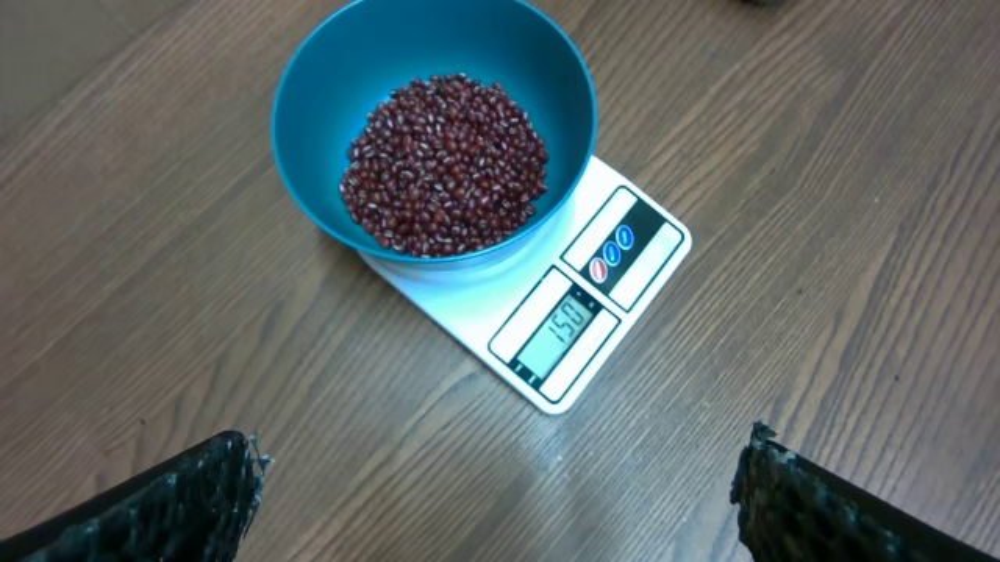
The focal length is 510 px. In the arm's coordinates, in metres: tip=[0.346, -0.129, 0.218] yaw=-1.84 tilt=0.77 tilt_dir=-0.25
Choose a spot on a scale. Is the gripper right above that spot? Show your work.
Scale: pixel (455, 302)
Spot straight below the gripper: (507, 452)
Gap right in the image ~ -0.032 m
Gap up in the image ~ 0.088 m
Image right, in the arm's axes = (cos(yaw), sin(yaw)) = (cos(-1.84), sin(-1.84)) = (-0.266, -0.964)
Image up, in the arm's axes = (-sin(yaw), cos(yaw)) = (0.964, -0.266)
Move = gap right * image right + gap up * image up = -0.032 * (-0.266, -0.964) + 0.088 * (0.964, -0.266) = (0.093, 0.007) m
Goal = tip + move = (0.346, -0.129) + (0.093, 0.007) = (0.439, -0.122) m
Length of the move = sqrt(0.093**2 + 0.007**2) = 0.093 m
Lined up (within 0.02 m)? 0.093 >= 0.02, so no
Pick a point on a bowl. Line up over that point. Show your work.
Bowl: pixel (347, 75)
Spot straight below the gripper: (507, 452)
Gap right in the image ~ -0.096 m
Gap up in the image ~ 0.212 m
Image right, in the arm's axes = (cos(yaw), sin(yaw)) = (cos(-1.84), sin(-1.84)) = (-0.266, -0.964)
Image up, in the arm's axes = (-sin(yaw), cos(yaw)) = (0.964, -0.266)
Move = gap right * image right + gap up * image up = -0.096 * (-0.266, -0.964) + 0.212 * (0.964, -0.266) = (0.230, 0.036) m
Goal = tip + move = (0.346, -0.129) + (0.230, 0.036) = (0.576, -0.093) m
Length of the move = sqrt(0.230**2 + 0.036**2) = 0.233 m
Lined up before moving (within 0.02 m)? 0.233 >= 0.02, so no
